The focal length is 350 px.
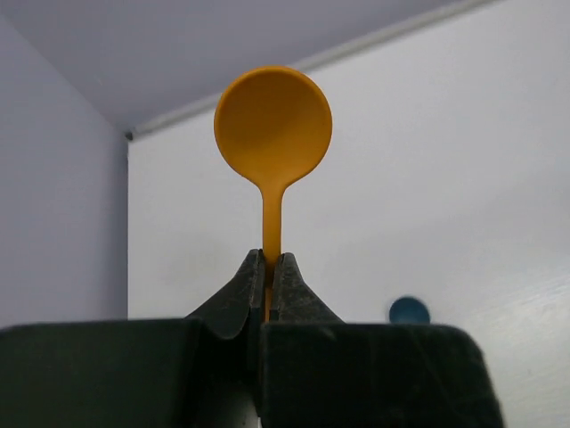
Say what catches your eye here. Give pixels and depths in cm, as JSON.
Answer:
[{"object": "orange spoon", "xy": [272, 120], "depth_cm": 13.0}]

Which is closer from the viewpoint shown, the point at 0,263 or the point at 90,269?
the point at 0,263

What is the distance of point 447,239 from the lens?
0.401m

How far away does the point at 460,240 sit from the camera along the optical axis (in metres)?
0.397

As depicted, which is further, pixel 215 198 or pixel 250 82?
pixel 215 198

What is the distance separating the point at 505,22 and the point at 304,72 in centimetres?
32.0

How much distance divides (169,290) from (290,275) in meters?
0.398

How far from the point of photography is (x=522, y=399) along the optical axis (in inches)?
12.43

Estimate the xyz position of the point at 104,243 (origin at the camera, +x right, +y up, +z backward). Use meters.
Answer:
(-0.274, -0.037, -0.519)

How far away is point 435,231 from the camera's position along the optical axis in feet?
1.344

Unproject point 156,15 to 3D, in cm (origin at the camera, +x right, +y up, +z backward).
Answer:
(-19.6, 30.4, -51.5)

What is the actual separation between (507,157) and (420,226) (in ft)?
0.465

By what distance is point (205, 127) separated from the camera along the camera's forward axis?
1.965 feet

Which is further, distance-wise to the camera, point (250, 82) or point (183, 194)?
point (183, 194)

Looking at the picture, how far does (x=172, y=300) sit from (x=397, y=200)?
321mm

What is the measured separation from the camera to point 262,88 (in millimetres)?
124

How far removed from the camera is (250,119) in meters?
0.130

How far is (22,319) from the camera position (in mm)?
355
